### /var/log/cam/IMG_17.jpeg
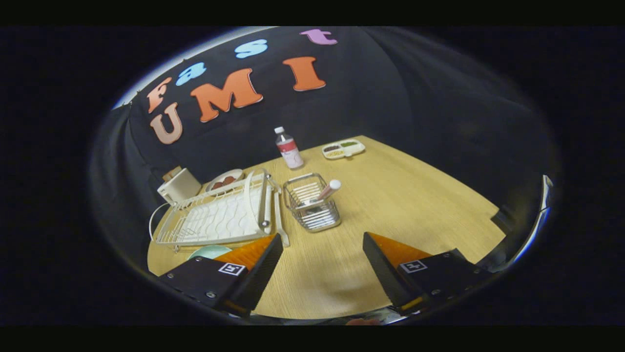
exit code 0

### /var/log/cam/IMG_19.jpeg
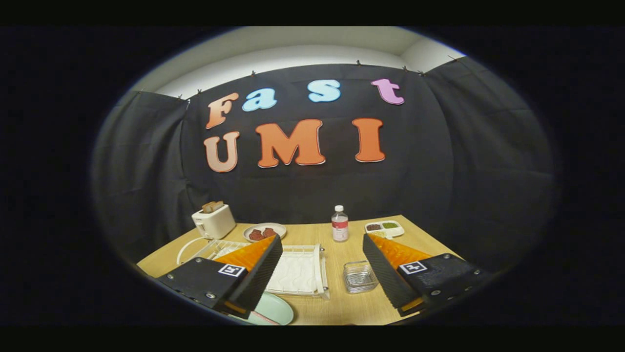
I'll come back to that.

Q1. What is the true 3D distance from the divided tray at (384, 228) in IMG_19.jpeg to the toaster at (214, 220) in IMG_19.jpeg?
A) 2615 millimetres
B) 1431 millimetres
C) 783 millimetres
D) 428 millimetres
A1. C) 783 millimetres

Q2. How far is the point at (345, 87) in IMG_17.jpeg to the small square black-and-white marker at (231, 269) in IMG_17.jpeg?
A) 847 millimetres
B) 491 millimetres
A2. A) 847 millimetres

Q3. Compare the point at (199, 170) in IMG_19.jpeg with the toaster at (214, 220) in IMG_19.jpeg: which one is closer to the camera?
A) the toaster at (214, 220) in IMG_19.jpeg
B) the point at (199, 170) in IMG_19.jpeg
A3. A) the toaster at (214, 220) in IMG_19.jpeg

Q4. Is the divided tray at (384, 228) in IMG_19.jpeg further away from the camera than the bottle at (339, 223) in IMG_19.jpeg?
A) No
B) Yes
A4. B) Yes

